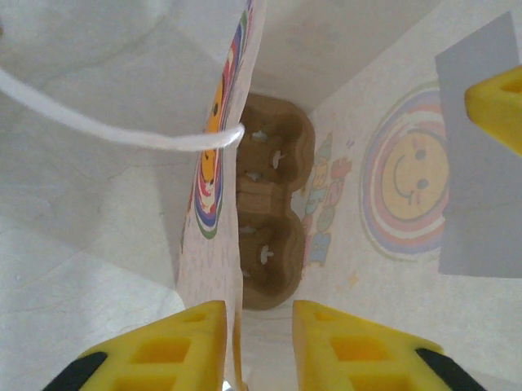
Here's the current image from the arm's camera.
remaining stroke from fingertips to the brown cup carrier at pixel column 276, row 147 (cm) = 29.8
lateral correction for the brown cup carrier at pixel column 276, row 147 (cm; use signs: + is right) = 2.3
